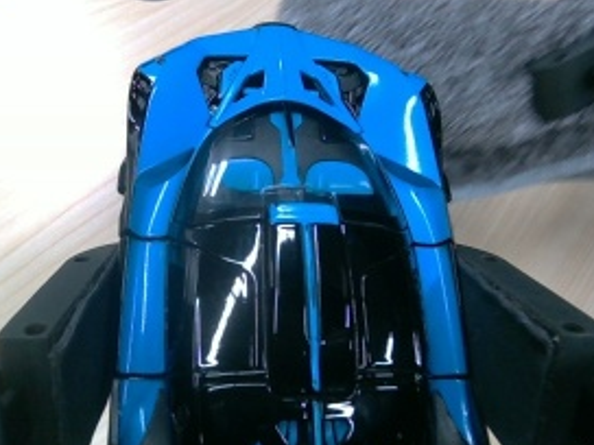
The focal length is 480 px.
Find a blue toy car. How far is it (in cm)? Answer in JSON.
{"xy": [293, 391], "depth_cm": 7.5}
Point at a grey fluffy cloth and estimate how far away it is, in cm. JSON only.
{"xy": [464, 38], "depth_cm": 16.4}
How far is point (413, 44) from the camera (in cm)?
16.6
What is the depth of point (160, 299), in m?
0.081
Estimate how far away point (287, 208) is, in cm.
8.2
